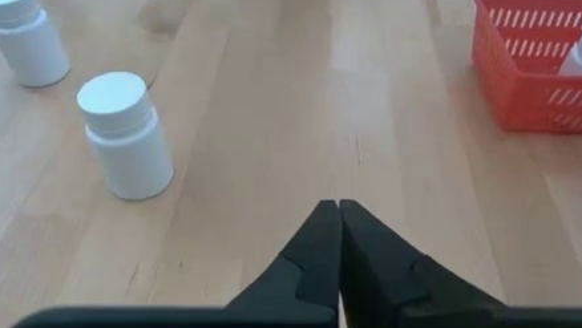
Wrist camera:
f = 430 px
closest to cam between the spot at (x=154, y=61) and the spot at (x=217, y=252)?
The spot at (x=217, y=252)
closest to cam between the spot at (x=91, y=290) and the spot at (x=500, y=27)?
The spot at (x=91, y=290)
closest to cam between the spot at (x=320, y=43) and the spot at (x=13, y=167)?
The spot at (x=13, y=167)
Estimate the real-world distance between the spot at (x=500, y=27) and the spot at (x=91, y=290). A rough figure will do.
36 centimeters
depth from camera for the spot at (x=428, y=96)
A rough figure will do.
34 centimeters
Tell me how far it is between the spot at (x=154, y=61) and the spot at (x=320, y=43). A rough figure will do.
15 centimeters
